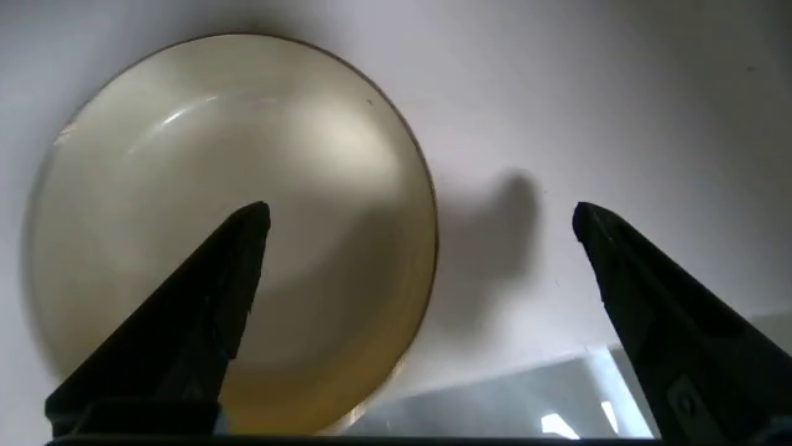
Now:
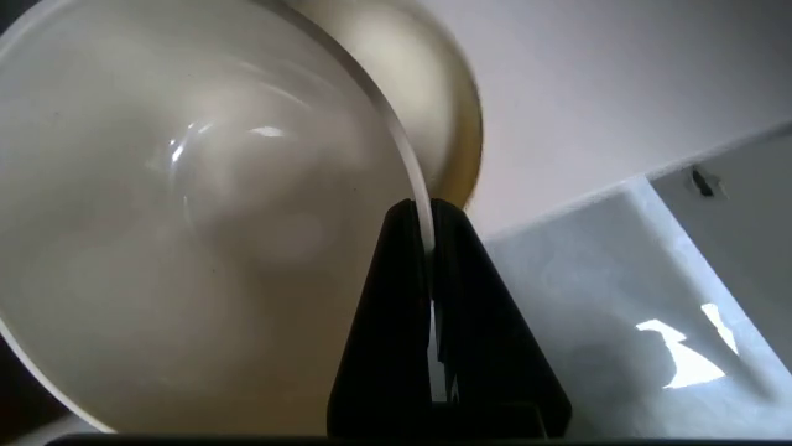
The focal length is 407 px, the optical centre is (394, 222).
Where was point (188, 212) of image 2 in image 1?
out of view
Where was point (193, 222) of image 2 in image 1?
out of view
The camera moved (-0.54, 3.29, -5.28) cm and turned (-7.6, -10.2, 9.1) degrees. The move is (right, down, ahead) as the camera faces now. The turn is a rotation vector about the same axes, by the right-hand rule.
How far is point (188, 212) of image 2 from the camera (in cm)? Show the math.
Match in image 1: out of view, so can't triangulate
Depth ≈ 18.1 cm
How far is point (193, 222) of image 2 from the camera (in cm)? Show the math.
Match in image 1: out of view, so can't triangulate
Depth ≈ 18.0 cm
